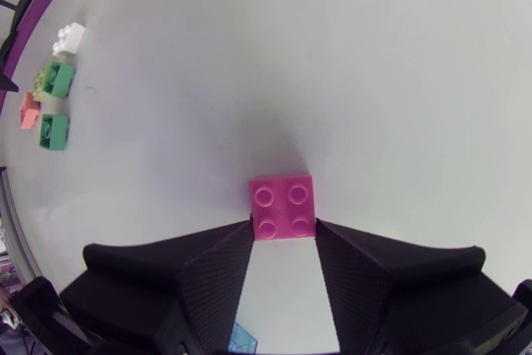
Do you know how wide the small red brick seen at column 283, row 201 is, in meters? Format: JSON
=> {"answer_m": 0.033}
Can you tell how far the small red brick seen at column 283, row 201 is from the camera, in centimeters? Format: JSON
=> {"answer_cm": 11.6}
